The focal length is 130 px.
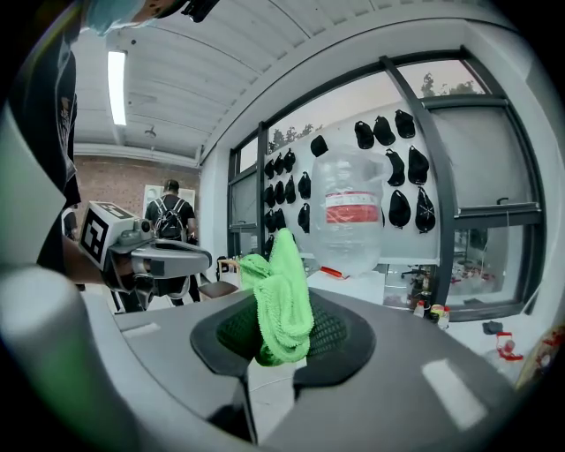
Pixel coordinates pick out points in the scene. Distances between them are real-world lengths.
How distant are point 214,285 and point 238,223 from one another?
0.965 meters

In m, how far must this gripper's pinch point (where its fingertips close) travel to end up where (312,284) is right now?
0.384

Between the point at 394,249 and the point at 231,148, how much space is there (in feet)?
9.266

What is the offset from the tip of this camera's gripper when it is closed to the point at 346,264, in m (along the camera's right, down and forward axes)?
(0.209, 0.078, 0.296)

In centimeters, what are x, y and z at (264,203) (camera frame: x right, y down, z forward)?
(-24.5, -25.3, 159.5)

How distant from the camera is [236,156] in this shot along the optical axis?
7.391 ft

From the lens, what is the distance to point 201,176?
2.714m

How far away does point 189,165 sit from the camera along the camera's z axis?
2.500 m

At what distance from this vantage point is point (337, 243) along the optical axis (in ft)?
1.348

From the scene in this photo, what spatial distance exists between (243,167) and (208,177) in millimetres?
797

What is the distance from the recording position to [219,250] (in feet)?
6.857

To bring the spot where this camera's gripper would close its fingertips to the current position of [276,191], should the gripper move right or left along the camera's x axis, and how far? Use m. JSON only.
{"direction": "left", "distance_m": 0.080}

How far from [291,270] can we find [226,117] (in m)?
2.553

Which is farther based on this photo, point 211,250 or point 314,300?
point 211,250

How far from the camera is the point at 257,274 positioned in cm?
10.7

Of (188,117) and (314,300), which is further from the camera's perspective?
(188,117)

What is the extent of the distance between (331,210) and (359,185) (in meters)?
0.120

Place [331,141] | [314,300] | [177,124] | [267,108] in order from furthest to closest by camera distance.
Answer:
1. [177,124]
2. [267,108]
3. [331,141]
4. [314,300]

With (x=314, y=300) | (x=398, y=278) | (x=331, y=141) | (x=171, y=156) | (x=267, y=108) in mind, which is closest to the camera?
(x=314, y=300)

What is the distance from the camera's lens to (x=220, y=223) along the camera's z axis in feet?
6.952

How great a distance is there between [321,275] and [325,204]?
0.272m

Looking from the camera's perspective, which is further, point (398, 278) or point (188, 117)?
point (188, 117)

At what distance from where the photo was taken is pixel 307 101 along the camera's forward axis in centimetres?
121.4

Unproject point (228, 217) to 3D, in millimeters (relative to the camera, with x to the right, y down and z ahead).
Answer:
(-973, -115, 2195)

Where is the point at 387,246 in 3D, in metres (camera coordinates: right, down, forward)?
(0.711, 0.156, 0.785)

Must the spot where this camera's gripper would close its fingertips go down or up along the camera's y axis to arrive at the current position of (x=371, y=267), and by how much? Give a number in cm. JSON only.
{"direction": "down", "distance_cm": 9.1}

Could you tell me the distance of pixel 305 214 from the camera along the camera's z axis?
1205 mm
